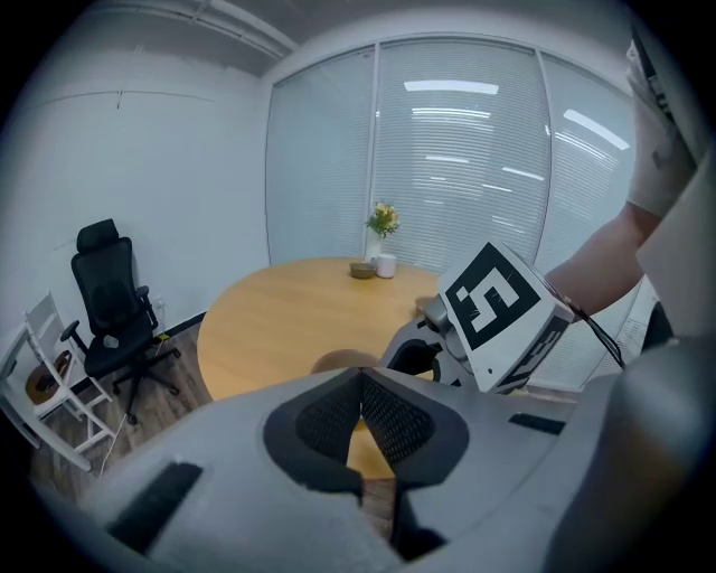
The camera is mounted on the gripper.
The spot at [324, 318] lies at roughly 17in from the camera.
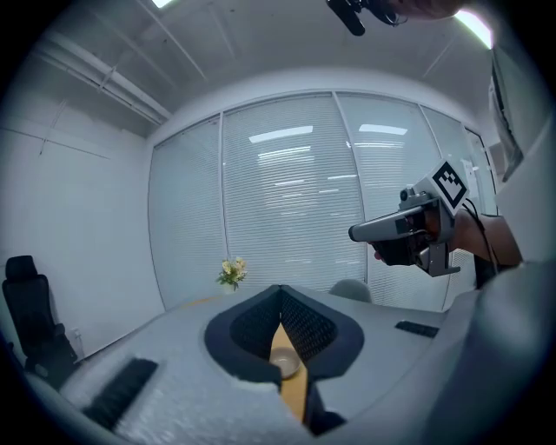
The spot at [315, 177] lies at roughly 38in from the camera.
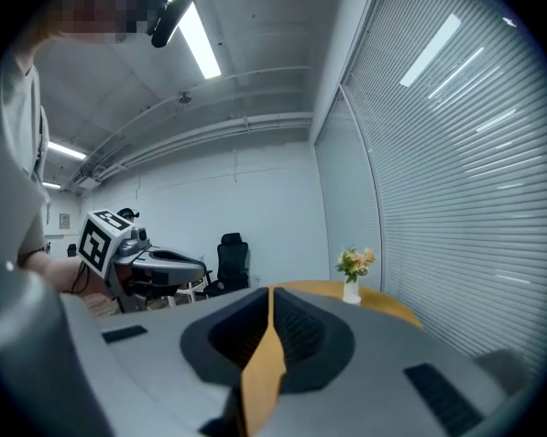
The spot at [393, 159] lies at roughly 25in from the camera.
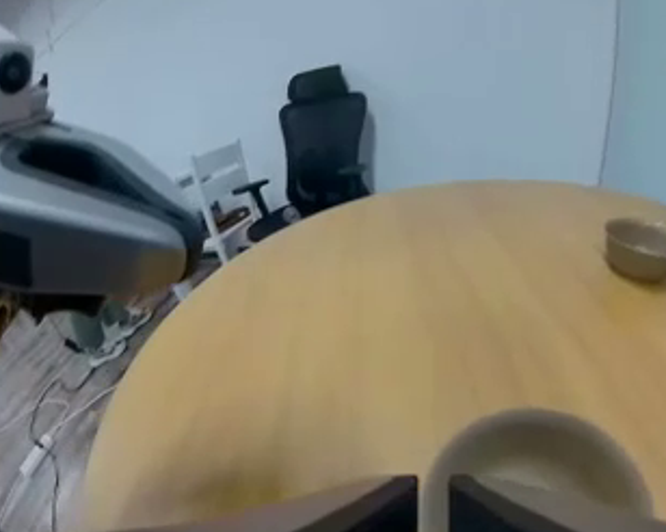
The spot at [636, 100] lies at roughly 35in from the camera.
